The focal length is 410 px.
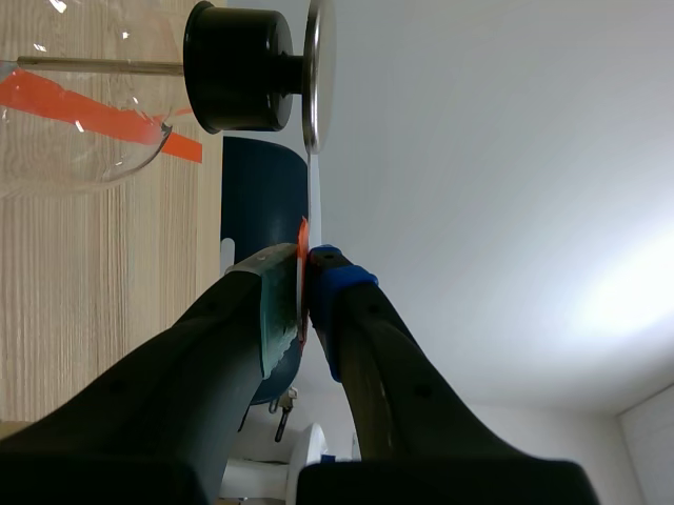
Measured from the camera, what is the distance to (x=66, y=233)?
0.825 feet

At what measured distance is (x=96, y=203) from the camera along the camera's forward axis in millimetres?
279

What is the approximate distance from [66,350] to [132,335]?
0.074 meters

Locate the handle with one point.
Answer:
[302,254]

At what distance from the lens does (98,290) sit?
0.938 feet

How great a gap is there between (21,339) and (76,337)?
0.146 feet

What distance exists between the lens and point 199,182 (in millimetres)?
449

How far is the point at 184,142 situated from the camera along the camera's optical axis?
0.410 m

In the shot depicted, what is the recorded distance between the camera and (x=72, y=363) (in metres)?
0.263

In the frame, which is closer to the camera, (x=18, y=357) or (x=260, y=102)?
(x=260, y=102)

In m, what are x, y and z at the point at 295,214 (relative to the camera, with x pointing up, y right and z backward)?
(0.073, -0.097, -0.827)

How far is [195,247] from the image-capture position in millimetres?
449

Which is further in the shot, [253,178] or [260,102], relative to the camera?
[253,178]

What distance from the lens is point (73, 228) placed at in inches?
10.11

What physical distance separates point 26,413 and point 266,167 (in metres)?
0.632

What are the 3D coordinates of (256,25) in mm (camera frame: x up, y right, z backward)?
(67, -26, -121)

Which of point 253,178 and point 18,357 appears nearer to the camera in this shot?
point 18,357

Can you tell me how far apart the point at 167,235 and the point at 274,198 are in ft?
1.416
